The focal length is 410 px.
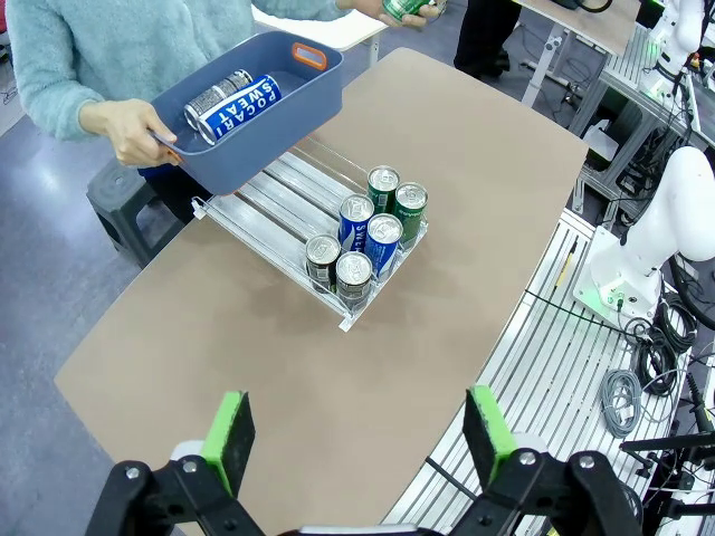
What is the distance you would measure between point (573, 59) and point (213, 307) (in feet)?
11.013

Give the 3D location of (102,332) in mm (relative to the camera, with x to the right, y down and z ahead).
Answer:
(-470, 110, 628)

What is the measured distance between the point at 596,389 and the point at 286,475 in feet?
2.213

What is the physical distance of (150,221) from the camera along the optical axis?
168.3cm

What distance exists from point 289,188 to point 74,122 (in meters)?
0.430

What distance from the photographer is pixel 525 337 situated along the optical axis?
0.810m

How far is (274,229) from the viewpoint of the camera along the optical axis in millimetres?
732

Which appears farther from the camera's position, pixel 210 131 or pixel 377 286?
pixel 377 286

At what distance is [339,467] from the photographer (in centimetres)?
56.5

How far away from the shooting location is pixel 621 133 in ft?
5.796

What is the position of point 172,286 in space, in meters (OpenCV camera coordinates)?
(-0.338, 0.026, 0.677)

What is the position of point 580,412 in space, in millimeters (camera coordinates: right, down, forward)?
(476, 302, 741)

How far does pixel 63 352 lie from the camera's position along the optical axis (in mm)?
1417

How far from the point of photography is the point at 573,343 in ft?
2.661

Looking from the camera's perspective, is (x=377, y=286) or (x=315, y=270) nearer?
(x=315, y=270)

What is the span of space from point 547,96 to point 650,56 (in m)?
0.897

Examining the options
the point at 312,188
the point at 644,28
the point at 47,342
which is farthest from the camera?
the point at 644,28

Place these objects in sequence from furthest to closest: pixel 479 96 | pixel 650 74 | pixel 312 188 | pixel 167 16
pixel 650 74 → pixel 479 96 → pixel 312 188 → pixel 167 16

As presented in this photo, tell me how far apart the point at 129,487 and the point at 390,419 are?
561 millimetres

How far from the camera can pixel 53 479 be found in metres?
1.159

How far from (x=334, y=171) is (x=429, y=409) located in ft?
1.613

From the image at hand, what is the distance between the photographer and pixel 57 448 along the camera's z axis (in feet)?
4.018
